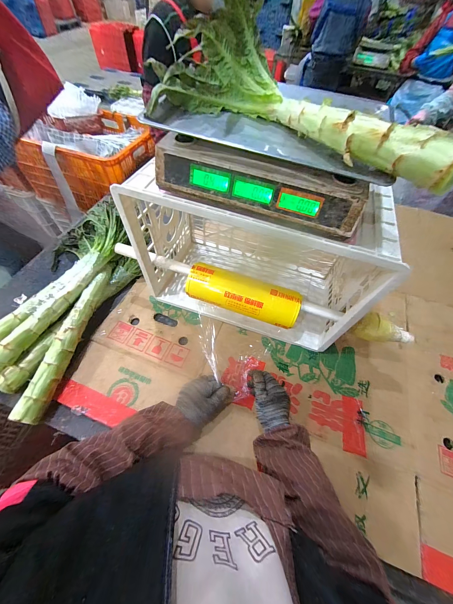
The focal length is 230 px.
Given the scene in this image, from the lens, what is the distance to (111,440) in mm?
371

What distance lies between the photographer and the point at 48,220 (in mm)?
1269

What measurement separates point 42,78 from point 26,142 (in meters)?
0.311

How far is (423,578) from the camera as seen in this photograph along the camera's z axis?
0.382m

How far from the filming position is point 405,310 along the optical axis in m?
0.696

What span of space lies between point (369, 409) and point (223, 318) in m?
0.410

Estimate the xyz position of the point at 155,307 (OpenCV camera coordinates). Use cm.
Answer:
(-20.2, 1.6, 65.9)

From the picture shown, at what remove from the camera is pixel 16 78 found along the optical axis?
0.643 metres

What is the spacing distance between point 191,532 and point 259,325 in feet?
1.513

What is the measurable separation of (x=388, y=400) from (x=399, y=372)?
0.090m

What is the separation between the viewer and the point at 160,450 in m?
0.392

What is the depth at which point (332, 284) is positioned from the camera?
0.639 metres

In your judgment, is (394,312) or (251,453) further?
(394,312)

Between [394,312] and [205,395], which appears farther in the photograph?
[394,312]

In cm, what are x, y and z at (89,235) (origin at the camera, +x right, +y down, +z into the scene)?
(-42.1, -20.5, 71.2)

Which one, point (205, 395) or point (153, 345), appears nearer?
point (205, 395)

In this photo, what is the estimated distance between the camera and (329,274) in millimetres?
691

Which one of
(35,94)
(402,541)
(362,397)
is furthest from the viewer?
(35,94)

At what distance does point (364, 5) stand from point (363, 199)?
7.521ft

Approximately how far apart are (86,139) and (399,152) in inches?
47.36

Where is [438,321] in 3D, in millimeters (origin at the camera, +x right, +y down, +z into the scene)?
(653, 59, 712)

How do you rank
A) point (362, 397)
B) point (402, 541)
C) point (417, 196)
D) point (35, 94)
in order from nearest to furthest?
1. point (402, 541)
2. point (362, 397)
3. point (35, 94)
4. point (417, 196)

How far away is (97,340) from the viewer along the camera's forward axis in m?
0.583
